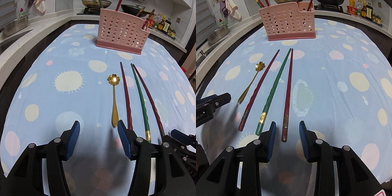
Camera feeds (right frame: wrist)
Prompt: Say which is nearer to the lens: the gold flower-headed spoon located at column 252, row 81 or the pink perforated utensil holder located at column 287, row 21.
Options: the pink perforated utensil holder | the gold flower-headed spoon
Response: the gold flower-headed spoon

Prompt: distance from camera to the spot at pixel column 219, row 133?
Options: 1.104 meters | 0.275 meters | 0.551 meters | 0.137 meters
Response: 0.137 meters

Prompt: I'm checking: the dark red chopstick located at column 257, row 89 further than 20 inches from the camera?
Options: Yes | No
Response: No

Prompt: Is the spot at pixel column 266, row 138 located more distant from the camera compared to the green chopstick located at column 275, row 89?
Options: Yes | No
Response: No

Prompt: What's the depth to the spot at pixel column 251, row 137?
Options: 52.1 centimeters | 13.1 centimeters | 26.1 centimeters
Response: 13.1 centimeters

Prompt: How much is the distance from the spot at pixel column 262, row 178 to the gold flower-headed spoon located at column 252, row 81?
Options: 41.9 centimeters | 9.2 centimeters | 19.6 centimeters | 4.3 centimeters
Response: 19.6 centimeters

